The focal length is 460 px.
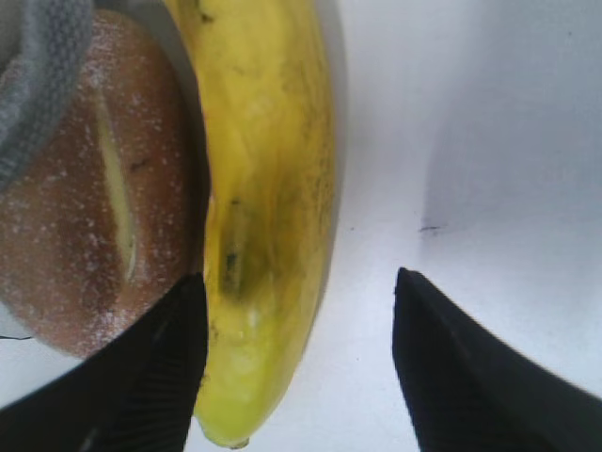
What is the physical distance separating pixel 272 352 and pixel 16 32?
119 mm

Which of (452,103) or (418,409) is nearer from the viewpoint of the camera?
(418,409)

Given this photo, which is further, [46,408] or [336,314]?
[336,314]

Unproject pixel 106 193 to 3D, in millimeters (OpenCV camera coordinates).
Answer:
(-52, -4, 123)

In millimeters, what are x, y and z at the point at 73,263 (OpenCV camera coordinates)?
(-61, 15, 124)

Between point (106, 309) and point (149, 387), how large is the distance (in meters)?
0.064

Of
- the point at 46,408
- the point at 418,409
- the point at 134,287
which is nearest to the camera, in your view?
the point at 46,408

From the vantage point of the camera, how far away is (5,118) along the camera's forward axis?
4.73 inches

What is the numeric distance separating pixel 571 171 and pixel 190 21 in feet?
0.358

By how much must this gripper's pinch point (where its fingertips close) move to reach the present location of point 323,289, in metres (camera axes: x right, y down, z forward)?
(0.008, 0.003, 0.040)

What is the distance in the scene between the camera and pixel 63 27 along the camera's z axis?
12.8 cm

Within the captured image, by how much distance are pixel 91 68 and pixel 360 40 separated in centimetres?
7.8

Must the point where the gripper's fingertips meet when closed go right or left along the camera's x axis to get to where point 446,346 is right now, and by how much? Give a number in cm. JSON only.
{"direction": "right", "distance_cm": 2.7}

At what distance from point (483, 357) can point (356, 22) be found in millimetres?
103

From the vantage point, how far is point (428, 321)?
0.093 m

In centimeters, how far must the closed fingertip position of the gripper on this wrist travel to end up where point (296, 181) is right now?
3.3

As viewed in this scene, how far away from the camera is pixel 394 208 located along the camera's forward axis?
0.481ft

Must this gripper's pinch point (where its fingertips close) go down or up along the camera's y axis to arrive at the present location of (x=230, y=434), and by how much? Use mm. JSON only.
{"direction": "down", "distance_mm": 47}

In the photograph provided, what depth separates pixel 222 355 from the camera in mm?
136

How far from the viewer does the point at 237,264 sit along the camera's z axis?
0.411ft

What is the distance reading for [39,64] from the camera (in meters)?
0.123

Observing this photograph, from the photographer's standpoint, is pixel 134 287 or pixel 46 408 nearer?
pixel 46 408

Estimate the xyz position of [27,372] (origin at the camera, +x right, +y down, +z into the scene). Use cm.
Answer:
(-13.7, 8.1, 23.1)

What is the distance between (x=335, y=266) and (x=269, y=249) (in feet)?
0.131

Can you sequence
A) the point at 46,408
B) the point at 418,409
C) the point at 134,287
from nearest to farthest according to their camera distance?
the point at 46,408 → the point at 418,409 → the point at 134,287

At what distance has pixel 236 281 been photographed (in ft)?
0.416

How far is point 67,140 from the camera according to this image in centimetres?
12.0
